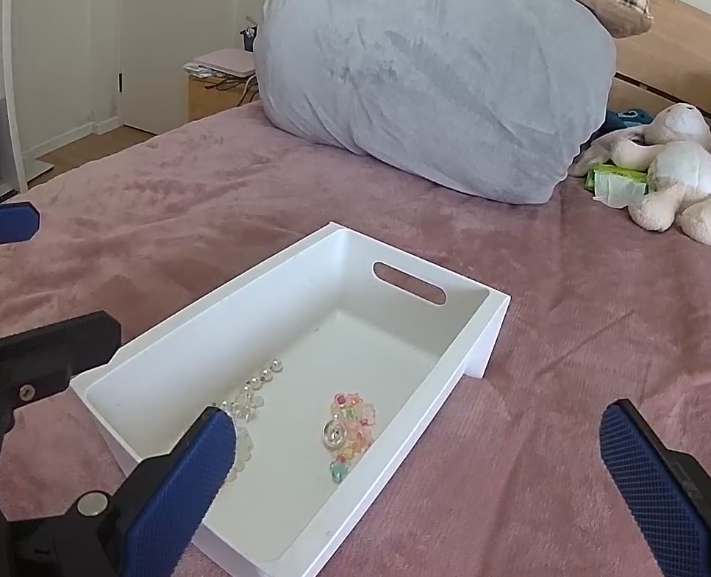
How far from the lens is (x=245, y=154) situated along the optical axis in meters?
0.701

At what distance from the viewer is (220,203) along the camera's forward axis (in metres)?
0.584

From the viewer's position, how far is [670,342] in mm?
435

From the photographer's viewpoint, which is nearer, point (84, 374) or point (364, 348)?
point (84, 374)

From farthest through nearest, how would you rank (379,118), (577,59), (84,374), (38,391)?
(379,118) > (577,59) > (84,374) > (38,391)

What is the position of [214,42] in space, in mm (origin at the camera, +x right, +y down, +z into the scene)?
(-651, -1057, 1700)

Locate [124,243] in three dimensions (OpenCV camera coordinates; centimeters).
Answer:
(-27.3, -5.0, 48.0)

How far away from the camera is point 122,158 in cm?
61.8

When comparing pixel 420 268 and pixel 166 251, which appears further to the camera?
pixel 166 251

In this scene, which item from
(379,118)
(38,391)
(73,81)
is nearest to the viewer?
(38,391)

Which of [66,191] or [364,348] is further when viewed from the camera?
[66,191]

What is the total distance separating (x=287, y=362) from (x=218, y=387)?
7.8cm

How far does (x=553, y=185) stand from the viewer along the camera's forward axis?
66.0cm

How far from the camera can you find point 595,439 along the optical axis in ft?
1.102

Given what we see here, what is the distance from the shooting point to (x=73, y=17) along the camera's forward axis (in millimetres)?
1645

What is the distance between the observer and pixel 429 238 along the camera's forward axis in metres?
0.609

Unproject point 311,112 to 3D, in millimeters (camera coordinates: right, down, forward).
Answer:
(-80, -291, 714)

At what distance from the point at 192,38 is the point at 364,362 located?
1.939 m

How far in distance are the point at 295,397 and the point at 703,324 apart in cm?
49.3

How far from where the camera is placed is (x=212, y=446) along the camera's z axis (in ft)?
0.312

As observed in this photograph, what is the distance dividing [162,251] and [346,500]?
381mm

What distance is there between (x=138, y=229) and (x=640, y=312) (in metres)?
0.628

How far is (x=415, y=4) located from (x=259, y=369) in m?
0.543
